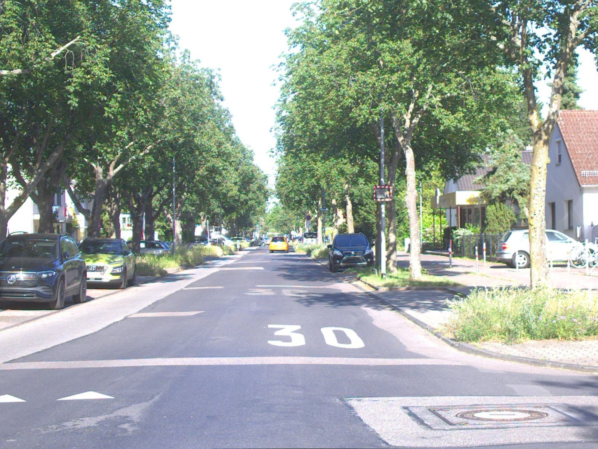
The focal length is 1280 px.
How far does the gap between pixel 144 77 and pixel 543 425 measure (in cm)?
2788

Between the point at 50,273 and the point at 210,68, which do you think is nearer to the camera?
the point at 50,273

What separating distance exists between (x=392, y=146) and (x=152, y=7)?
39.0 feet

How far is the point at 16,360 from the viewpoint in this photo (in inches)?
625

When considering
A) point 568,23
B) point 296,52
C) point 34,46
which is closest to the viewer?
point 568,23

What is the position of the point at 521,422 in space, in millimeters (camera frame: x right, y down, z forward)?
(1707, 1507, 9800)

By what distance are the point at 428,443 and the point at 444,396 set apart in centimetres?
275

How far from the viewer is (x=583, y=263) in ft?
149

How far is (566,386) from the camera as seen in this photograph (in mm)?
12869

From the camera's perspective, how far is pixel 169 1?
36.9 m

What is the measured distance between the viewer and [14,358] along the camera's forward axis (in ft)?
53.1

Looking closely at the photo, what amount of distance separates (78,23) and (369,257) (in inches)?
984

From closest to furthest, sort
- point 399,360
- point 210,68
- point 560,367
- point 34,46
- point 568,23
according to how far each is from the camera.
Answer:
point 560,367 → point 399,360 → point 568,23 → point 34,46 → point 210,68

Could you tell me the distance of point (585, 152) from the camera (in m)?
52.5

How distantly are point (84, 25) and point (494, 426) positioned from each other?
26.0 m

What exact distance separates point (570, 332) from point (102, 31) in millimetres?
18345

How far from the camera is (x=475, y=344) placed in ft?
57.4

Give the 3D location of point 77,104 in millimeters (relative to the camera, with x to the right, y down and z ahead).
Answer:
(-6480, -3467, 37500)

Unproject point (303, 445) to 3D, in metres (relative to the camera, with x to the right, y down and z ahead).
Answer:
(0.03, 1.53, 8.93)

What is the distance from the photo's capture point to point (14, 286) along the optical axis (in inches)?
1066

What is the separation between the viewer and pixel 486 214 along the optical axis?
7716 cm

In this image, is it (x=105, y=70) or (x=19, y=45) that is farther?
(x=105, y=70)
